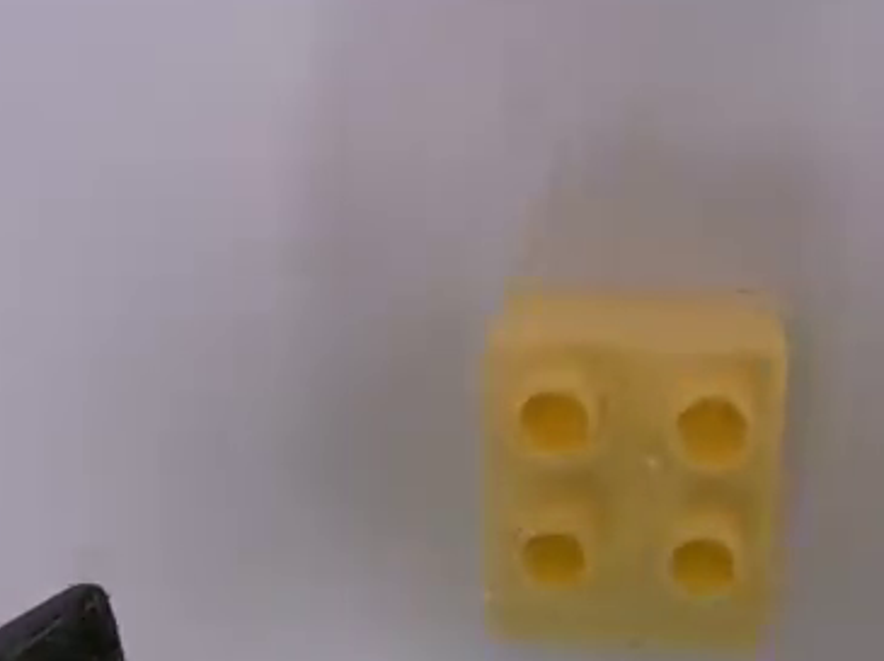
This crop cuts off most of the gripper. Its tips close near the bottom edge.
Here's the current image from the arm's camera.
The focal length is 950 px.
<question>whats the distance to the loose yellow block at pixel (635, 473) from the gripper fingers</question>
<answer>It's 18 mm.</answer>
